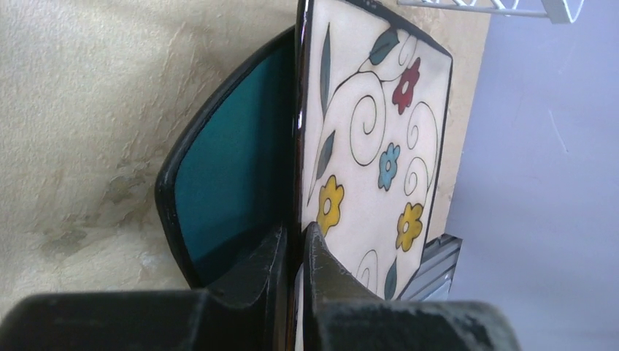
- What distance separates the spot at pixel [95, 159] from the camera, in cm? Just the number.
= 13.5
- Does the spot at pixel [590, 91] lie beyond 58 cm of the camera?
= No
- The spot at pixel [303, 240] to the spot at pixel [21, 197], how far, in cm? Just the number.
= 11.1
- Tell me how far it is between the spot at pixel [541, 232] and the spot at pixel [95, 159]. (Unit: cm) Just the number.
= 52.0
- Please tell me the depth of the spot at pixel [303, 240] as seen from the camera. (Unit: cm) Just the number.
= 11.6
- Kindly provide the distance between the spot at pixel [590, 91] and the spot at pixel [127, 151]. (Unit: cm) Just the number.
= 50.4
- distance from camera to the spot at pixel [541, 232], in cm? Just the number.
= 43.8
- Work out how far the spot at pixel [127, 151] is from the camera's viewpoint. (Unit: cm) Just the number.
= 14.3
